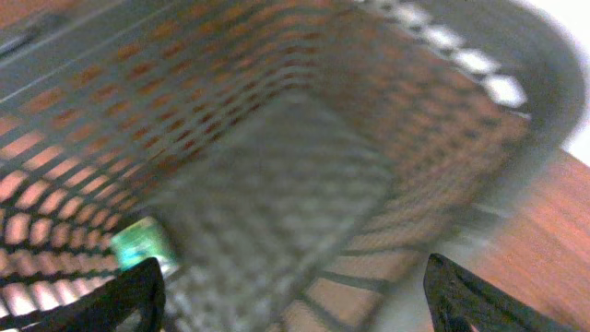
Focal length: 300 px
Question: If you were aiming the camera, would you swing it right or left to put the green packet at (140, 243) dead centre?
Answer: left

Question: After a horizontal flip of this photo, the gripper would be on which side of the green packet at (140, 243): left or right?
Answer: left

